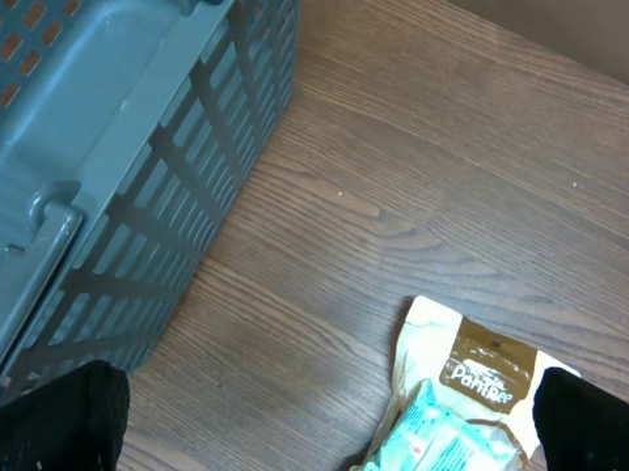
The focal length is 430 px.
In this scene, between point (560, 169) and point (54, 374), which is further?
point (560, 169)

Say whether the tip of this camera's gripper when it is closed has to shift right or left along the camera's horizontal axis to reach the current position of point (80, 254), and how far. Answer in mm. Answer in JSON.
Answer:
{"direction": "left", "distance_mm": 98}

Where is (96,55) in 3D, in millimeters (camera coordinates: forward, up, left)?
(437, 183, 222)

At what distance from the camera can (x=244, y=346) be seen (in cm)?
39.7

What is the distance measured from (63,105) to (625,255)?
576 millimetres

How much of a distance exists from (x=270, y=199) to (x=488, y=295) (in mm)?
231

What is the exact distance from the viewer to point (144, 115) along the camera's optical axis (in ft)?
0.574

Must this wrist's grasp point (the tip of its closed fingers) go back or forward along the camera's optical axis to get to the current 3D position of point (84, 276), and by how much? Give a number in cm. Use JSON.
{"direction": "forward", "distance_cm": 9.2}

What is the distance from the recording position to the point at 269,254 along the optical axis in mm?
415

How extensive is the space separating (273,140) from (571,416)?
39.4cm

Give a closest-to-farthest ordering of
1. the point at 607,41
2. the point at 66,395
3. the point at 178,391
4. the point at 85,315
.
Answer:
the point at 66,395 → the point at 85,315 → the point at 178,391 → the point at 607,41

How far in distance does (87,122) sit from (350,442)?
39.5cm

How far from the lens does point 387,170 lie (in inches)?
16.97

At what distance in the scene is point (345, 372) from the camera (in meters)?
0.391

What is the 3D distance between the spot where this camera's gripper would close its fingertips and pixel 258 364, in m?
0.315

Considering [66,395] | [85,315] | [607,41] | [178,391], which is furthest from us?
[607,41]

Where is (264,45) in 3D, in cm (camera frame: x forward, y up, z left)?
(25.7, 11.5, 3.0)

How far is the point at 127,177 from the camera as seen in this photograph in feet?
0.580

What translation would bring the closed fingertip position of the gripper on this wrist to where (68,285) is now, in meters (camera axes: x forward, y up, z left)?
(0.083, 0.013, 0.104)

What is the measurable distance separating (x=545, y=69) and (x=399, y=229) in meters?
0.244

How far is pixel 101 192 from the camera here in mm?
168

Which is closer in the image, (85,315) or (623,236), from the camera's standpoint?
(85,315)

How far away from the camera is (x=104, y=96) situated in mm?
429

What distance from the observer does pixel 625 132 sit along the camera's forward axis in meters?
0.435

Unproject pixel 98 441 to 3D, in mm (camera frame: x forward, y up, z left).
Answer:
(90, -44, 46)

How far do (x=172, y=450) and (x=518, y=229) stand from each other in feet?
1.265
